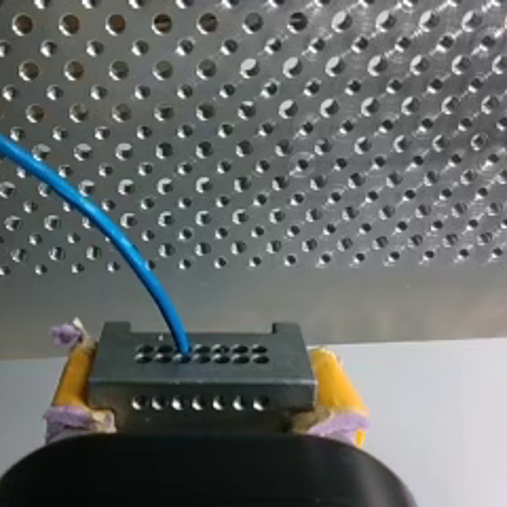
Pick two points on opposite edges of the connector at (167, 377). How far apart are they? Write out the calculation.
Real size ≈ 4.4 cm
Endpoints: (87, 377), (313, 377)
Size in the image = 313 − 87 = 226 px
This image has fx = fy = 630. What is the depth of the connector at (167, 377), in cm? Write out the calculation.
Distance from the camera = focal length × real size / size in the image = 630 × 4.4 / 226 = 12.3 cm
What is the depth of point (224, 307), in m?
0.380
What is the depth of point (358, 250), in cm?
36.1
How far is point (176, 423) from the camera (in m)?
0.126
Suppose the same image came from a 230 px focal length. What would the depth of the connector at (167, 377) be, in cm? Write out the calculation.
Distance from the camera = focal length × real size / size in the image = 230 × 4.4 / 226 = 4.5 cm
